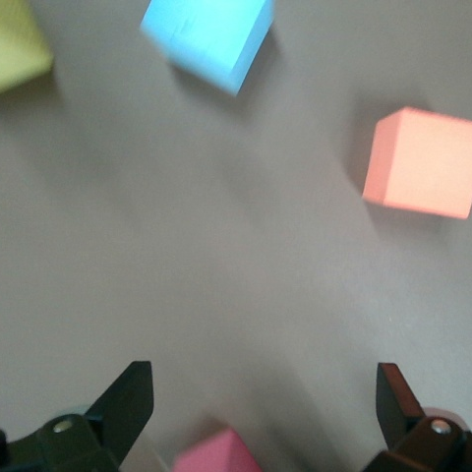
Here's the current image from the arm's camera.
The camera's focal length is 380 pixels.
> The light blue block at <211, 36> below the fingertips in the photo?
No.
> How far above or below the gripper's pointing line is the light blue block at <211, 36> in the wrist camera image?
To line the gripper up with the light blue block at <211, 36> in its own frame, it must move 179 mm up.
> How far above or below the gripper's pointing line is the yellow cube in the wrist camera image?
To line the gripper up with the yellow cube in its own frame, it must move 178 mm up.
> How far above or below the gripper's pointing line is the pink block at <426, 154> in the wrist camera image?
To line the gripper up with the pink block at <426, 154> in its own frame, it must move 110 mm up.
